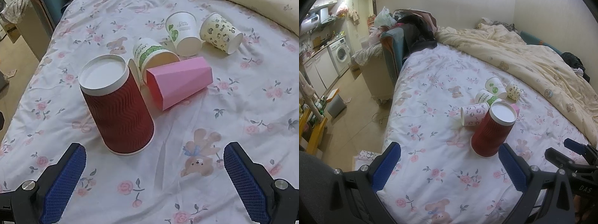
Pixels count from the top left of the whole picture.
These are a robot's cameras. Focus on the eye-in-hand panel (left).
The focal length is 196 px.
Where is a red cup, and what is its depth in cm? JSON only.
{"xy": [118, 109], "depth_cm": 21.7}
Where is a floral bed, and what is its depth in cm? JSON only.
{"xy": [194, 223], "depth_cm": 18.4}
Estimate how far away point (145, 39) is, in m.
0.358
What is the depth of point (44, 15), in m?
0.560
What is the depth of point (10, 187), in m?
0.228
